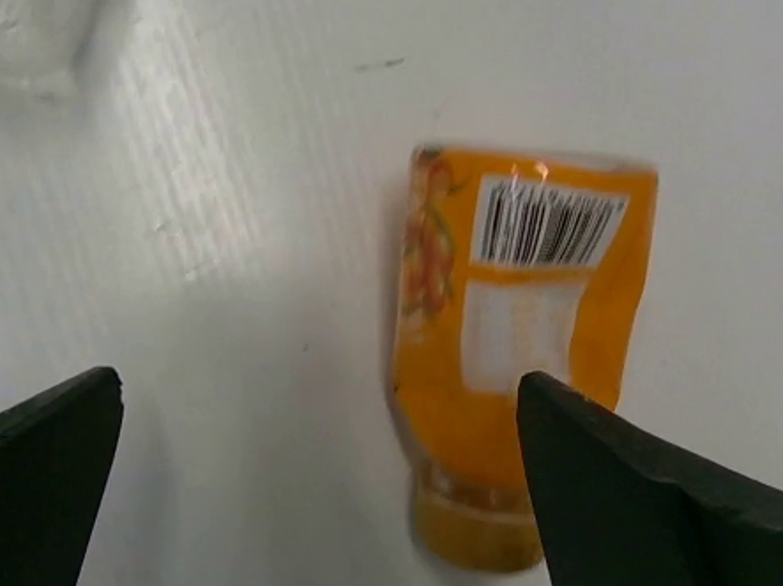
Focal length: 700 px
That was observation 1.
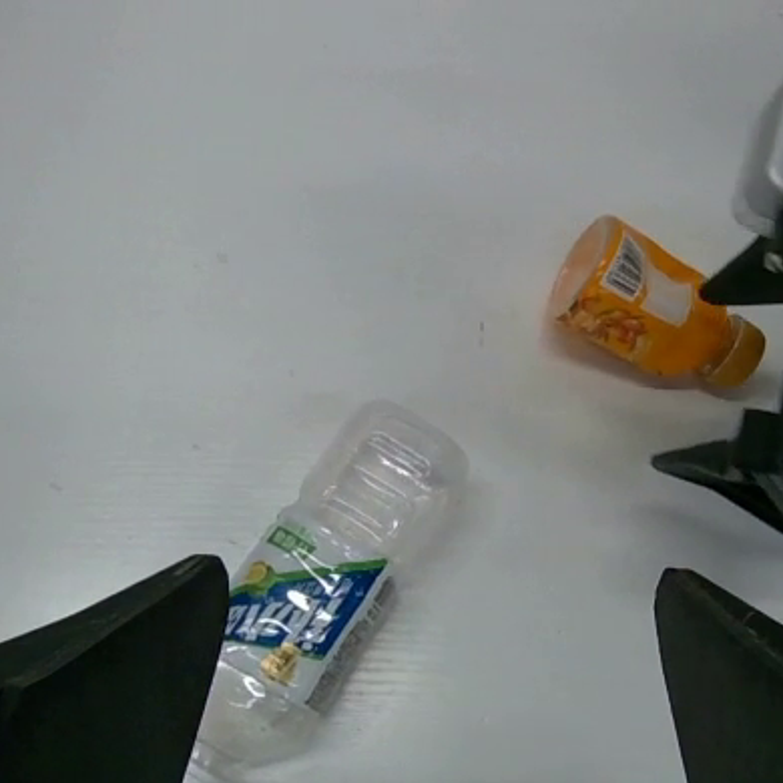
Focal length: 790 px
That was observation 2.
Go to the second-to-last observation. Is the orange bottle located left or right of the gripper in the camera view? right
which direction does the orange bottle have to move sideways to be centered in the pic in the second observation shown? left
